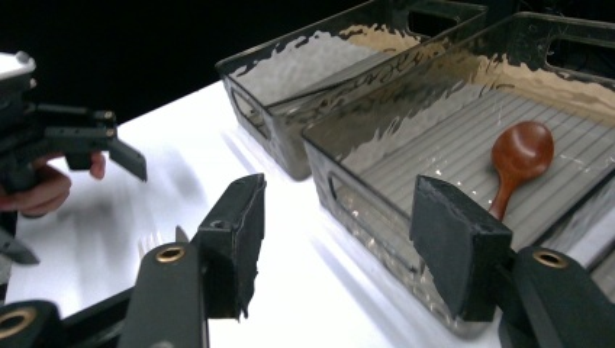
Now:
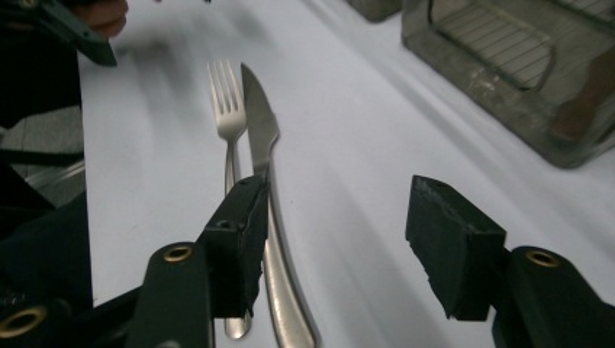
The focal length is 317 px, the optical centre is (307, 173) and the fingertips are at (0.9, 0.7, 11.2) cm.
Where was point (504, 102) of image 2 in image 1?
[403, 274]
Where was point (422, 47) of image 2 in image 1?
[334, 210]
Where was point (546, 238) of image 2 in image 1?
out of view
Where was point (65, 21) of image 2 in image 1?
out of view
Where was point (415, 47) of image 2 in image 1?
[330, 208]
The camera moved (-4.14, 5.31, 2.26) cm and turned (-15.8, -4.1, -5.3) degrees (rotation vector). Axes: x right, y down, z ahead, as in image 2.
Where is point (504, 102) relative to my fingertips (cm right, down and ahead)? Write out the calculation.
Same point in image 1: (403, 274)
Lens distortion: small
With the camera's turn undone = (403, 274) rotated by (15.8, 4.1, 5.3) degrees = (417, 194)
Parallax in y = 194 − 102 = 92 px
Pixels from centre = 194 − 173 = 21 px
Depth = (focal length × move down − pixels from centre × move ahead) / parallax = (317 × 5.31 − 21 × 2.26) / 92 = (1683.27 − 47.46) / 92 = 1635.81 / 92 = 17.8 cm
Right of the camera = (x − centre x) × depth / focal length = (504 − 307) × 17.8 / 317 = 11.1 cm
Down from the camera = (y − centre y) × depth / focal length = (102 − 173) × 17.8 / 317 = -4.0 cm
From the fingertips = (right, down, depth) − fingertips = (11.1, -4.0, 17.8) − (0.9, 0.7, 11.2) = (10.2, -4.7, 6.6) cm
Between the fingers? no
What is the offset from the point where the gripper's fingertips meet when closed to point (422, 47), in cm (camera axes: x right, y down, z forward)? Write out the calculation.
Same point in image 1: (334, 210)
Lens distortion: small
With the camera's turn undone = (334, 210) rotated by (15.8, 4.1, 5.3) degrees = (358, 125)
Parallax in y = 125 − 47 = 78 px
Pixels from centre = 125 − 173 = -48 px
Depth = (focal length × move down − pixels from centre × move ahead) / parallax = (317 × 5.31 − (-48) × 2.26) / 78 = (1683.27 − (-108.48)) / 78 = 1791.75 / 78 = 23.0 cm
Right of the camera = (x − centre x) × depth / focal length = (422 − 307) × 23.0 / 317 = 8.3 cm
Down from the camera = (y − centre y) × depth / focal length = (47 − 173) × 23.0 / 317 = -9.1 cm
From the fingertips = (right, down, depth) − fingertips = (8.3, -9.1, 23.0) − (0.9, 0.7, 11.2) = (7.4, -9.8, 11.8) cm
Between the fingers? no
